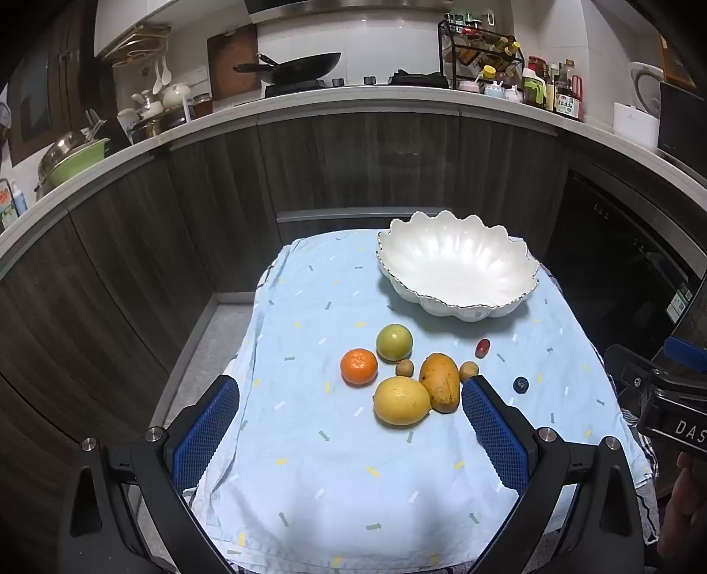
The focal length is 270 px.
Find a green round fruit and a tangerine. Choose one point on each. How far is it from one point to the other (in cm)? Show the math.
Green round fruit: at (394, 342), depth ≈ 33.0 cm
Tangerine: at (359, 367), depth ≈ 31.0 cm
Gap across the image ≈ 5.1 cm
Depth gap = 33.0 - 31.0 = 2.0 cm
Distance = √(gap across the image² + depth gap²) = √(5.1² + 2.0²) = 5.5 cm
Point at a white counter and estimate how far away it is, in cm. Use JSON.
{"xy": [353, 95], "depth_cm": 56.9}
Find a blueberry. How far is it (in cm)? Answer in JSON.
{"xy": [521, 384], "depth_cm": 28.3}
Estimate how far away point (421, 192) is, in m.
0.776
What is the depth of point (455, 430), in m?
0.264
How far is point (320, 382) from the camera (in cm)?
32.9
